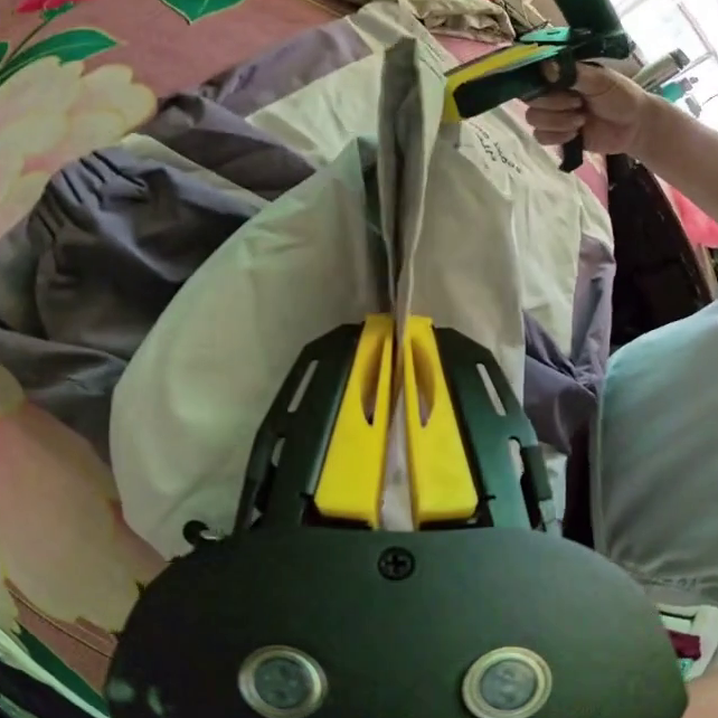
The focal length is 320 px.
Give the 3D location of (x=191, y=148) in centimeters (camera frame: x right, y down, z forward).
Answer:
(-14.9, -17.2, 21.2)

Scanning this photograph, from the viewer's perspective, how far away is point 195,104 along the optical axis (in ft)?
0.675

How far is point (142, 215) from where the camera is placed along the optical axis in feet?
0.592

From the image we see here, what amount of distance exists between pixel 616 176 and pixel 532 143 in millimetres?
521

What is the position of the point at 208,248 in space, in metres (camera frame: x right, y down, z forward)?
(-0.112, -0.077, 0.209)

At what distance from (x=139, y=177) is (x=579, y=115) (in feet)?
1.108

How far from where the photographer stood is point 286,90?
0.275 metres

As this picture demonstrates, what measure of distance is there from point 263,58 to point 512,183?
1.232 feet

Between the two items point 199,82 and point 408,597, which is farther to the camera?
point 199,82

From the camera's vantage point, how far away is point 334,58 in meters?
0.297

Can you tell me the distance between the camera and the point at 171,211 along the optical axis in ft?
0.619

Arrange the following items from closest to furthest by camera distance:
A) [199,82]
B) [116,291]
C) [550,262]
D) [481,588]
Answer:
[481,588] → [116,291] → [199,82] → [550,262]

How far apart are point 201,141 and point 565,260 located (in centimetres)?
49.7

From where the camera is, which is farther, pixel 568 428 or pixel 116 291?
pixel 568 428

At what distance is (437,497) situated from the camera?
0.215 feet

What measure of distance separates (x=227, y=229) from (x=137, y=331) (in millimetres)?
97

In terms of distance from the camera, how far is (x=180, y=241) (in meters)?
0.198

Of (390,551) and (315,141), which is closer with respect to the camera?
(390,551)

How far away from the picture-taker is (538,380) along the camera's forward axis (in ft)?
0.900

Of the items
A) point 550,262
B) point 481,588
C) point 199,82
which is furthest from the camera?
point 550,262

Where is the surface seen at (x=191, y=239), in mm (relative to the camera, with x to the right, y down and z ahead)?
(-122, -81, 201)

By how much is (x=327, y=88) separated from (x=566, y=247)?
16.52 inches

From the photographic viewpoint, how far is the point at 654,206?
0.579 meters
